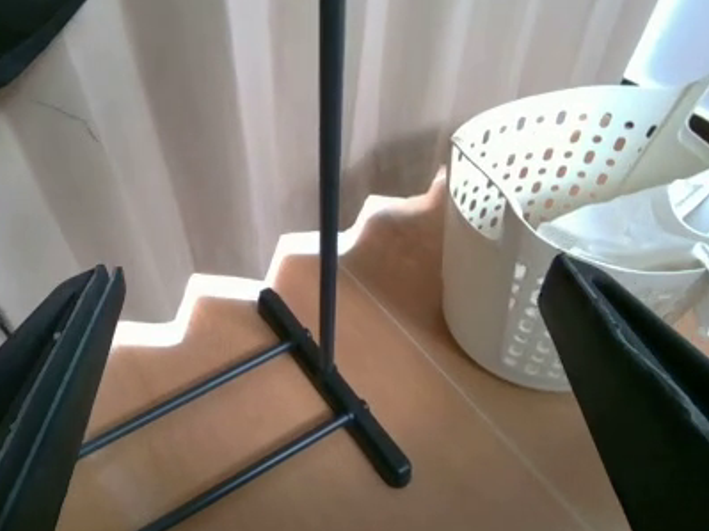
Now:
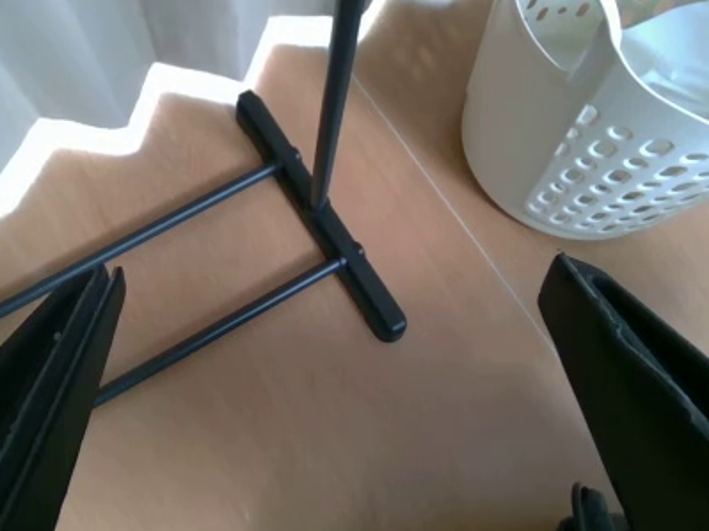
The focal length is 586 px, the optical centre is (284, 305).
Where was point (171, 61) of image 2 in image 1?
[206, 271]
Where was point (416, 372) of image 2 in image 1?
[425, 512]
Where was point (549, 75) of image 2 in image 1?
[487, 247]
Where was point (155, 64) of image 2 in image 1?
[194, 275]
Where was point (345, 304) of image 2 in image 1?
[356, 454]
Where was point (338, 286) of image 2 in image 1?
[348, 439]
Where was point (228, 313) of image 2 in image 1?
[252, 465]
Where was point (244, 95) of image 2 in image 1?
[264, 291]
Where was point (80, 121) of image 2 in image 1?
[135, 315]
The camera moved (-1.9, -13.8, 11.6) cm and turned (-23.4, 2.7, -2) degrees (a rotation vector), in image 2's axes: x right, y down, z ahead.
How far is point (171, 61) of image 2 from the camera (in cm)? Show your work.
In image 1: (206, 271)
Lens distortion: small
Without the rotation = (206, 271) rotated by (23.4, -2.7, 2) degrees = (172, 5)
Parallax in y = 5 − 61 = -56 px
Pixels from centre = 5 − 305 = -300 px
Depth = (focal length × move down − pixels from centre × move ahead) / parallax = (586 × (-13.8) − (-300) × 11.6) / (-56) = (-8086.8 − (-3480)) / (-56) = -4606.8 / (-56) = 82.3 cm
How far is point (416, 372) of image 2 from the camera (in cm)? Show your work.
In image 1: (425, 512)
Lens distortion: small
Without the rotation = (425, 512) rotated by (23.4, -2.7, 2) degrees = (386, 268)
Parallax in y = 268 − 372 = -104 px
Pixels from centre = 268 − 305 = -37 px
Depth = (focal length × move down − pixels from centre × move ahead) / parallax = (586 × (-13.8) − (-37) × 11.6) / (-104) = (-8086.8 − (-429.2)) / (-104) = -7657.6 / (-104) = 73.6 cm
